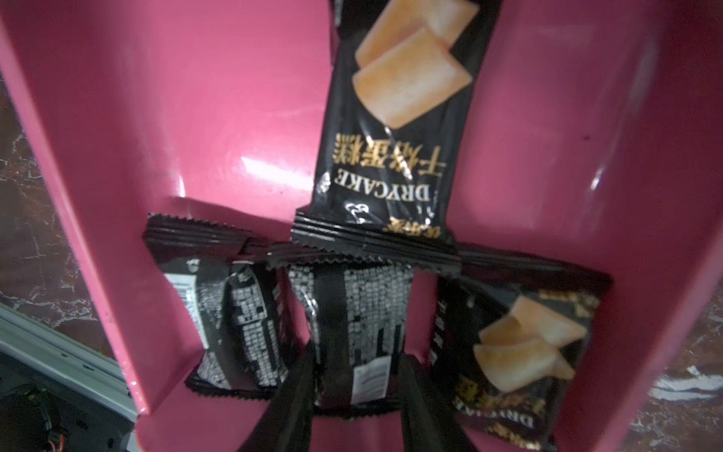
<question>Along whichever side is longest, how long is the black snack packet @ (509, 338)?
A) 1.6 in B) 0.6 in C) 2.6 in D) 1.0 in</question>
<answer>C)</answer>
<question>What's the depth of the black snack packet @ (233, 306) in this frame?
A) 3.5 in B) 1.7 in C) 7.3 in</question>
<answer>A)</answer>
